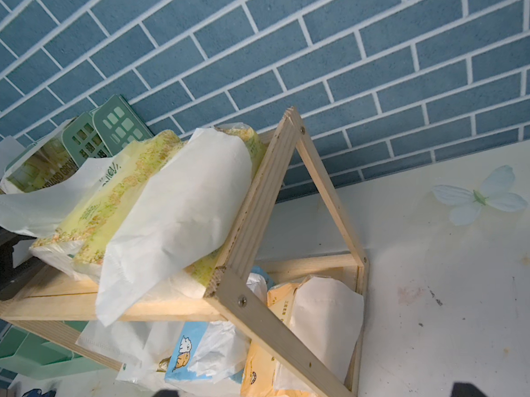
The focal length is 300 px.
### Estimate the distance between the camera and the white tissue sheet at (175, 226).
16.2cm

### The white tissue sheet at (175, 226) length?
12.8cm

